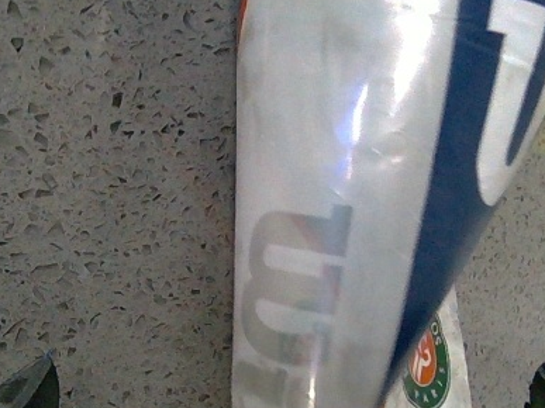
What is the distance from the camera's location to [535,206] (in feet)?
0.793

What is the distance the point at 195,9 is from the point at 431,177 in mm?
68

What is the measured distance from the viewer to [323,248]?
9.2 cm

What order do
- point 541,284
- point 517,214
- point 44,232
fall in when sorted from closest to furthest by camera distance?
point 44,232 → point 517,214 → point 541,284

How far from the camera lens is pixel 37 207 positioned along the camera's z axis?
0.108 metres

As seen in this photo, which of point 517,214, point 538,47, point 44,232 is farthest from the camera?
point 517,214

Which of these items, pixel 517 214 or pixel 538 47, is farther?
pixel 517 214

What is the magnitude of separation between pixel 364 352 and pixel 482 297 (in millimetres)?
144

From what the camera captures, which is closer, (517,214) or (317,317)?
(317,317)

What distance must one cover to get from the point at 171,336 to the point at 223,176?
40 mm

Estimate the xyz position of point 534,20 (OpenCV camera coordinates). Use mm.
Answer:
(38, -27, 87)

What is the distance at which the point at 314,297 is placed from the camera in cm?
9.3

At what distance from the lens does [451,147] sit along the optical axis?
8.9 centimetres

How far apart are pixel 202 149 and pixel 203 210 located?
0.014 m

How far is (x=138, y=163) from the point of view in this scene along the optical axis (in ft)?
0.395

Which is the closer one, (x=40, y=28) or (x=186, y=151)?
(x=40, y=28)

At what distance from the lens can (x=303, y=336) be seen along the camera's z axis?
95mm

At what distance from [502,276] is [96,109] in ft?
0.586

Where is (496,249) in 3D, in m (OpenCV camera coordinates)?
(0.087, 0.018, 0.224)

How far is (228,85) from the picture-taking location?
13.4cm

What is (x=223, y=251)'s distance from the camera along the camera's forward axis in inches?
5.37

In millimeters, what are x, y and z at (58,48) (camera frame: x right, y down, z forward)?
(-41, -30, 108)

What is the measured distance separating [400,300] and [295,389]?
0.024m
